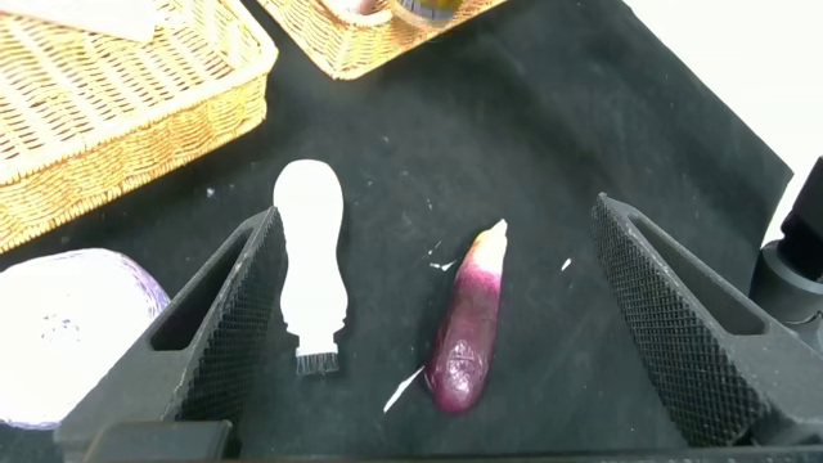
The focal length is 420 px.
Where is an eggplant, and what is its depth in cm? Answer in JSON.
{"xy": [464, 346], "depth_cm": 27.7}
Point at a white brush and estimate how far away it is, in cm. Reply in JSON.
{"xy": [306, 187], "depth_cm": 30.0}
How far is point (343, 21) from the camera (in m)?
0.332
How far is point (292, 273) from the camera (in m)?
0.278
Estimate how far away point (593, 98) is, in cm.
51.9
